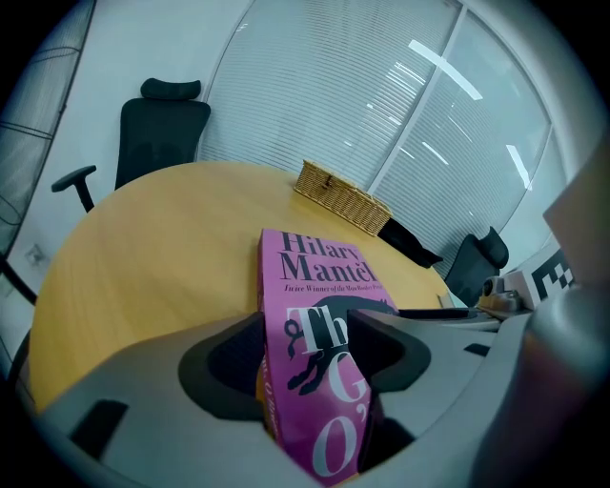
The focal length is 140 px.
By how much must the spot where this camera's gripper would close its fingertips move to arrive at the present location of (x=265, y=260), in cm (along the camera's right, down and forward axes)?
(-4.7, -3.6, 2.7)

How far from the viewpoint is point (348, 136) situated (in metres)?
0.564

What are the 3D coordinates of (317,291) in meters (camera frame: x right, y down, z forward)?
(0.011, 0.046, 0.132)

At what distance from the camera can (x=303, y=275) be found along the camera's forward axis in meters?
0.141

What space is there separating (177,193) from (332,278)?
0.281m

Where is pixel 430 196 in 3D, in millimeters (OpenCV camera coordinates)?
(674, -252, 617)

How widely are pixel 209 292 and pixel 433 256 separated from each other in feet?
2.233

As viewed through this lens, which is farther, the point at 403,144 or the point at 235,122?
the point at 235,122

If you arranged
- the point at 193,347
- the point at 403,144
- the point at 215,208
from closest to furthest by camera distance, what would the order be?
the point at 193,347
the point at 215,208
the point at 403,144

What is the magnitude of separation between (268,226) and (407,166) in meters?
0.747

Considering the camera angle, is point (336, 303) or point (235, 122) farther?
point (235, 122)

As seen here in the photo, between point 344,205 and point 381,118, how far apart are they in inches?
20.57

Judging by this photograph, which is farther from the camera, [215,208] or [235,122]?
[235,122]

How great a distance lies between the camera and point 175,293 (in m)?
0.099

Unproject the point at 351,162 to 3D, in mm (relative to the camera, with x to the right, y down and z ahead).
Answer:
(219, -391, 626)

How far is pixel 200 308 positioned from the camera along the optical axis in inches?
3.98

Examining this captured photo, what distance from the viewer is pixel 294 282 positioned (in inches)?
5.11

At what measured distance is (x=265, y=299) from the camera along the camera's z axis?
106mm

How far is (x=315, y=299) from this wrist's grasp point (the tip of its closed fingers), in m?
0.014

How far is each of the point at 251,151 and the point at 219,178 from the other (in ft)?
1.667

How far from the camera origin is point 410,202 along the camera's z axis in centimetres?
66.3

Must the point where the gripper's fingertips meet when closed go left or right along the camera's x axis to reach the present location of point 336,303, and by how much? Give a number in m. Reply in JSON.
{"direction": "right", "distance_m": 0.021}

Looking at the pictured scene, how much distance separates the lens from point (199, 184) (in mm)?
242

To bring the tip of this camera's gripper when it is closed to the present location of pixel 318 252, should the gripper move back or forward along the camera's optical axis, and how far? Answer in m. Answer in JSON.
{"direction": "forward", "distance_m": 0.072}

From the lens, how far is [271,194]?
0.332m

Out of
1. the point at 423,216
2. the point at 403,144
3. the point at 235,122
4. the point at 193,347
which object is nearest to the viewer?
the point at 193,347

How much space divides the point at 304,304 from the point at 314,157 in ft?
2.325
